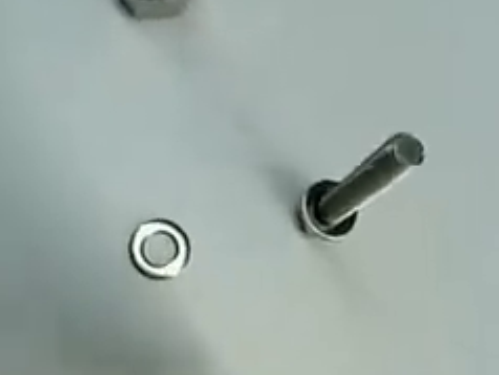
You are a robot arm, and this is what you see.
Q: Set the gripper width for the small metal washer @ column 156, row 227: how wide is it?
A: around 19 mm
